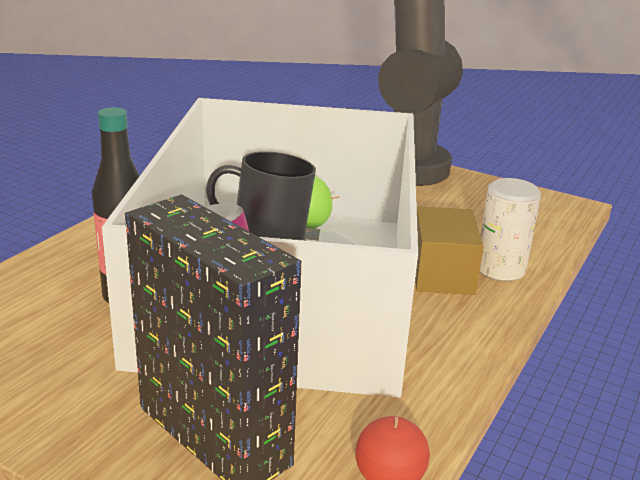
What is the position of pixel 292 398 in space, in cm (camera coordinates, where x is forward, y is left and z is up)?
(67.4, 2.4, -13.6)

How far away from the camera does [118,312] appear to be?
79.0 centimetres

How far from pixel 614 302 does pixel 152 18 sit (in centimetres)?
298.9

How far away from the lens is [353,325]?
0.771m

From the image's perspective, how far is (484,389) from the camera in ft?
2.706

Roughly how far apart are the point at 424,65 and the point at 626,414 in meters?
1.107

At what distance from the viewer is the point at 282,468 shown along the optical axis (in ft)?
2.307

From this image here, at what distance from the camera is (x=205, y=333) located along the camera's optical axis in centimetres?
63.6

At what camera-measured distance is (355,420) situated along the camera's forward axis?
2.536 feet

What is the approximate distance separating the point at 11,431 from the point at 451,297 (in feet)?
1.734

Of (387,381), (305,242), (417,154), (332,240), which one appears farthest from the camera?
(417,154)

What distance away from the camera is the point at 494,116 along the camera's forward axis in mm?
3738

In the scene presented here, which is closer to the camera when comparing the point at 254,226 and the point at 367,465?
the point at 367,465

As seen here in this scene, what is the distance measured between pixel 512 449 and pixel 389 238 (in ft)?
2.773

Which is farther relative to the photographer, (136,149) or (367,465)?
(136,149)

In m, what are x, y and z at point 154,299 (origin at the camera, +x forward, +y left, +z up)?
(0.682, 0.144, -0.052)

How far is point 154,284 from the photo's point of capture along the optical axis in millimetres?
673
